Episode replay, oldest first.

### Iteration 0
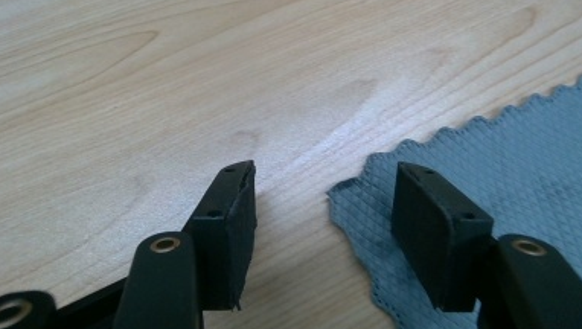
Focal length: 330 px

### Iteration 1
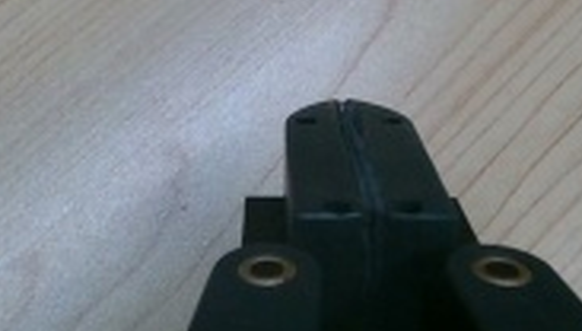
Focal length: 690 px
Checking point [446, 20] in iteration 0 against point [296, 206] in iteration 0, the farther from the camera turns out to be point [446, 20] in iteration 0.
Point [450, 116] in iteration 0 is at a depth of 12.5cm.
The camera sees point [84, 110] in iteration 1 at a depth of 13.3cm.
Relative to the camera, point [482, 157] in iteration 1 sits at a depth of 13.9cm.
